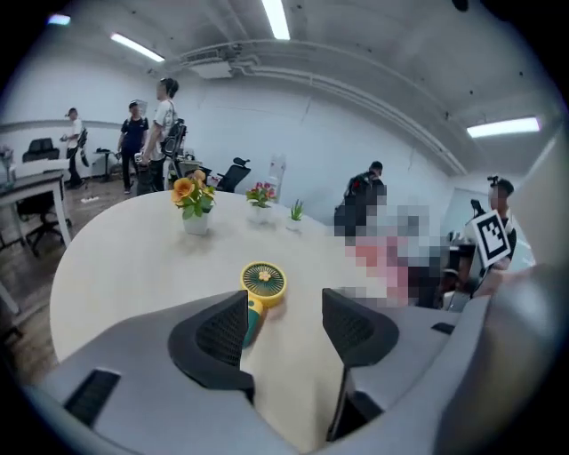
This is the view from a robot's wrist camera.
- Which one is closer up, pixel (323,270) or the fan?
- the fan
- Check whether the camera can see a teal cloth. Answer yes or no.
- no
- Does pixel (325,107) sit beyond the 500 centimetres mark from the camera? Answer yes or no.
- no
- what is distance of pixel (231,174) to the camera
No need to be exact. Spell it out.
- two hundred twenty-three centimetres
